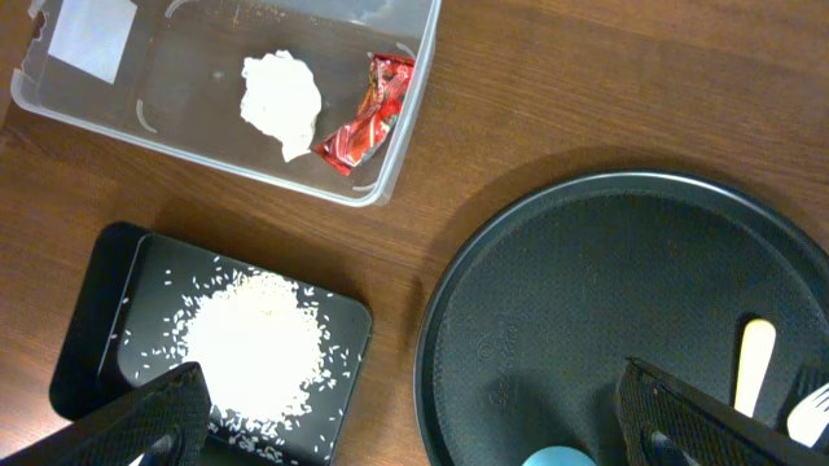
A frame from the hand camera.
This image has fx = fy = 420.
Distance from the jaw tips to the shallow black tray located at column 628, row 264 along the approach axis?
24.8 centimetres
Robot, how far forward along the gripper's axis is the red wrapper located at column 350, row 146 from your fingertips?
30.1 centimetres
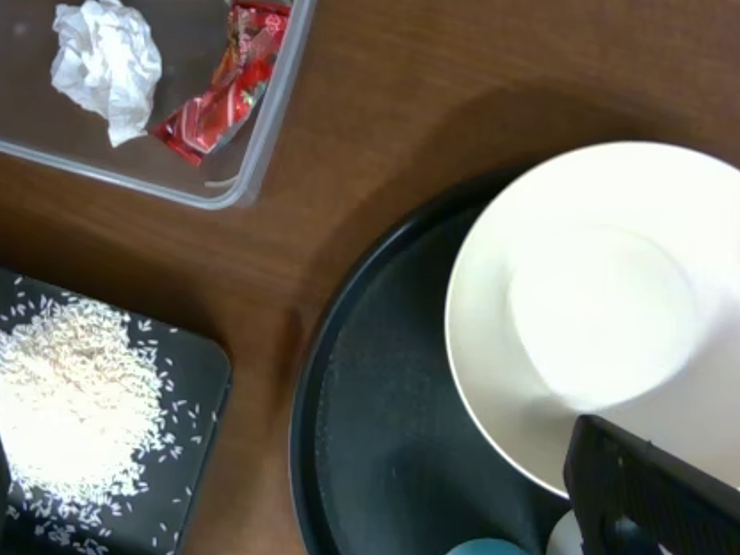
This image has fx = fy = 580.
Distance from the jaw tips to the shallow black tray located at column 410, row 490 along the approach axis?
19.3 centimetres
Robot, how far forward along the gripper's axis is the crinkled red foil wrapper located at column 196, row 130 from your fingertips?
29.4 centimetres
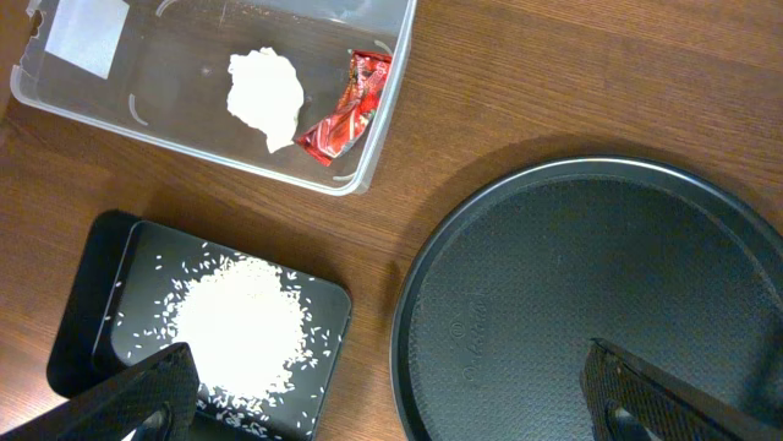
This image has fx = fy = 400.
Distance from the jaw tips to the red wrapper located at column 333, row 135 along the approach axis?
30.2 centimetres
